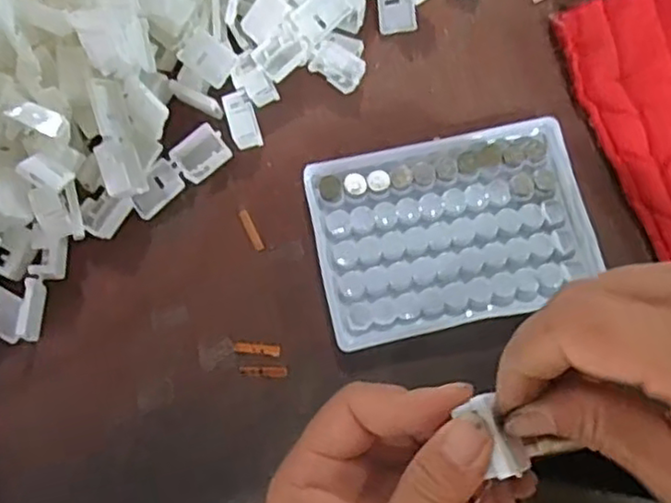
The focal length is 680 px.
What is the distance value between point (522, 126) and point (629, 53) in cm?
7.1

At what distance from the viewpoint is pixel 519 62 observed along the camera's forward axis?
14.36 inches

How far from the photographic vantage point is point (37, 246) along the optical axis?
1.061 feet

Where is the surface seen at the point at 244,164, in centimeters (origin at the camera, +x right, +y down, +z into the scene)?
(-4.6, -4.4, 34.8)

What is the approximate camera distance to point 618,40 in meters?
0.357

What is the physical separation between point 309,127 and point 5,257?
16.0 cm

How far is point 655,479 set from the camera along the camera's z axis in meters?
0.202

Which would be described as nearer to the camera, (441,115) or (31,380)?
(31,380)

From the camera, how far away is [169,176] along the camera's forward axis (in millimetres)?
342

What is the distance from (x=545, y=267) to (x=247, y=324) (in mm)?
145

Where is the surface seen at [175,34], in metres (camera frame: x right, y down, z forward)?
(-0.080, -0.109, 0.343)

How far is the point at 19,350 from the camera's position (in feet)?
1.059

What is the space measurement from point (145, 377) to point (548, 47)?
0.882 feet

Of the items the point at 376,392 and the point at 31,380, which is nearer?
the point at 376,392

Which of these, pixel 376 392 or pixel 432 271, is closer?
pixel 376 392

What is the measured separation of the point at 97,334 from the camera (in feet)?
1.066

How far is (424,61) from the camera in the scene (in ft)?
1.195

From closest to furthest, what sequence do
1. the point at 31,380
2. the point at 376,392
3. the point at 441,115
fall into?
the point at 376,392
the point at 31,380
the point at 441,115

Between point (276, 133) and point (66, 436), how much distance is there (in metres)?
0.177

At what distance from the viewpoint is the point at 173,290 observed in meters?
0.330

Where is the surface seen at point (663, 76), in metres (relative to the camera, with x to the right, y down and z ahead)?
(0.168, -0.090, 0.351)

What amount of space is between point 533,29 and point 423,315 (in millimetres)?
171

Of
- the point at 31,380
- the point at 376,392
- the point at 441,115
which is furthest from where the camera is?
the point at 441,115
